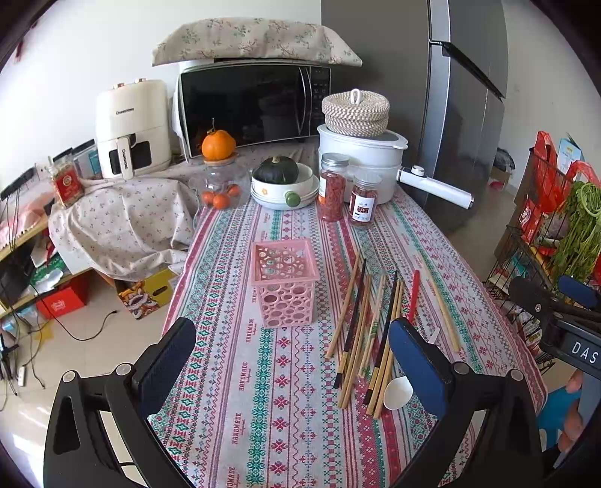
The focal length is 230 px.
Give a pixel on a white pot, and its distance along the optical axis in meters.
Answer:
(361, 160), 0.472 meters

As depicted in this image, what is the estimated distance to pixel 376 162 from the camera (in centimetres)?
47.3

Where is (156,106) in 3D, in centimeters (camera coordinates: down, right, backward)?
(-41.3, -38.6, -46.2)

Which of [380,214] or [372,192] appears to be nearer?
[372,192]

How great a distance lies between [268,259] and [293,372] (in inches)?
6.17

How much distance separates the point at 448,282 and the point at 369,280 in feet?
0.552

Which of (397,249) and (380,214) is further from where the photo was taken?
(380,214)

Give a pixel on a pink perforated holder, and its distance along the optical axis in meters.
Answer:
(284, 283), 0.251 meters

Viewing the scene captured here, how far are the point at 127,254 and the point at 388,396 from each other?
0.726 m

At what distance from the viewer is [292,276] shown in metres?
0.341

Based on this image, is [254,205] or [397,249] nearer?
[397,249]

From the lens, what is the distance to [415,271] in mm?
394

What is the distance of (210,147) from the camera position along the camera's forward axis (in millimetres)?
460

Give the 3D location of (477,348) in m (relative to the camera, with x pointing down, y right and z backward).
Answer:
(0.150, 0.290, -0.253)

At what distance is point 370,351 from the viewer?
27.8 centimetres

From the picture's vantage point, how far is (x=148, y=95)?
16.56 inches

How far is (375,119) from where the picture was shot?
0.414 metres

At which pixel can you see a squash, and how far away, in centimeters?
[282, 180], 51.2 centimeters

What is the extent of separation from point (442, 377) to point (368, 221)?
45.2 centimetres

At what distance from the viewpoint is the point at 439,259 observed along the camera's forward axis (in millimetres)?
419
